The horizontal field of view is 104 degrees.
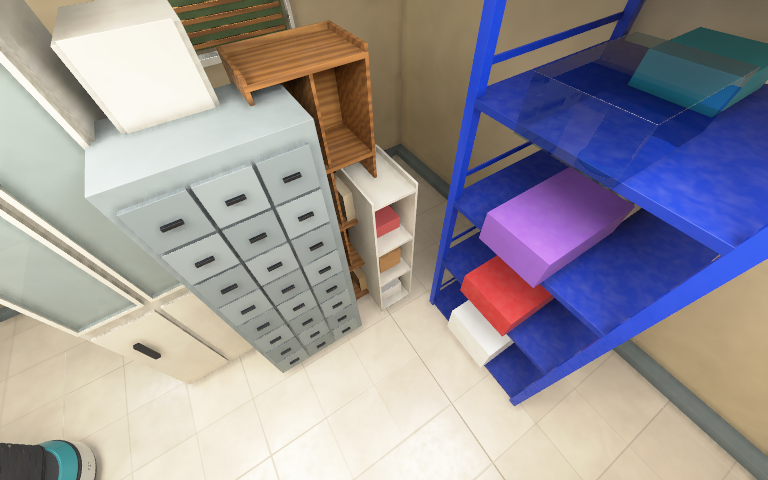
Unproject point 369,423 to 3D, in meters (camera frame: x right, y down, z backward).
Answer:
(-0.100, 1.268, -2.072)

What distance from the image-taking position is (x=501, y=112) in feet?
3.609

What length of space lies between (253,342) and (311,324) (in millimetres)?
360

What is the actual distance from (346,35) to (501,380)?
2.286 m

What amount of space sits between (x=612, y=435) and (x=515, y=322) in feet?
4.043

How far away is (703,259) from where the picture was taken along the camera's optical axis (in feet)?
4.374

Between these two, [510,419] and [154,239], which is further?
[510,419]

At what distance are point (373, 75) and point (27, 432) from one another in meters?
4.006

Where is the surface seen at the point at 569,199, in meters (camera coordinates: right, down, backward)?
(0.829, -0.181, -1.341)

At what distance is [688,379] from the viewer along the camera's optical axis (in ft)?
6.671

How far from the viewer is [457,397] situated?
2.152m

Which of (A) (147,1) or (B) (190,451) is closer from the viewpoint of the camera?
(A) (147,1)

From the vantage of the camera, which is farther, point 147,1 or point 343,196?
point 343,196

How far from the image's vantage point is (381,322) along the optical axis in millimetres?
2518

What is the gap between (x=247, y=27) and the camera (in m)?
2.254

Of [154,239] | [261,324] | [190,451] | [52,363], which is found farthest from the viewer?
[52,363]

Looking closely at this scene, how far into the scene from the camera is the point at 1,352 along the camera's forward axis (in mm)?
2475

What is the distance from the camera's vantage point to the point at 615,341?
43.81 inches

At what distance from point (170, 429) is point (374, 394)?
1.437 metres

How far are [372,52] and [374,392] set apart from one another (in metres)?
3.035

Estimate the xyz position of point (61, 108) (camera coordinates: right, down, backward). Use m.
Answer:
(-0.989, -0.403, -0.920)

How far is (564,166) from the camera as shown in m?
1.754

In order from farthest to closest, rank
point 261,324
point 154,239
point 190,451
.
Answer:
point 190,451, point 261,324, point 154,239
